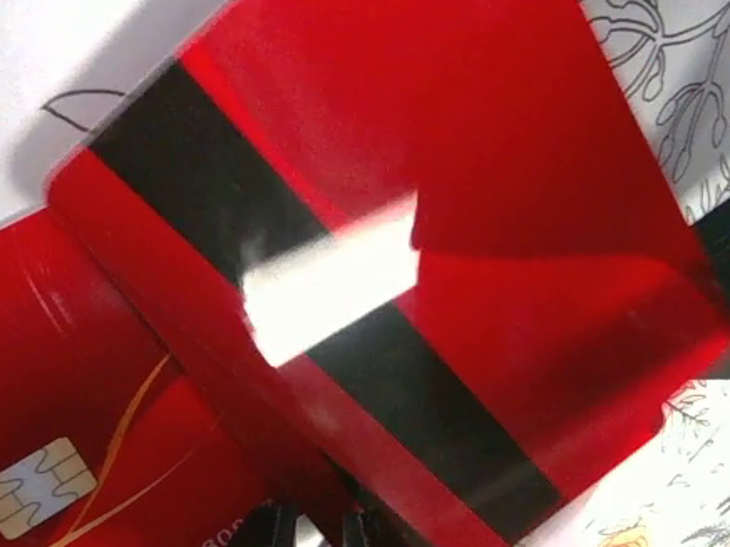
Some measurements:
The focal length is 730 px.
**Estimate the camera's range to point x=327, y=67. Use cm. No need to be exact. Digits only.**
7

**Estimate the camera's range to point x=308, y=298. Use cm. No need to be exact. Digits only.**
8

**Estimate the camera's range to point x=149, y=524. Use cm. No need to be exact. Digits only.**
8

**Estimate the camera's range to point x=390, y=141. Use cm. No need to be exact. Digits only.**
8

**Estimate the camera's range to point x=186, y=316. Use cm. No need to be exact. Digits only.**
7

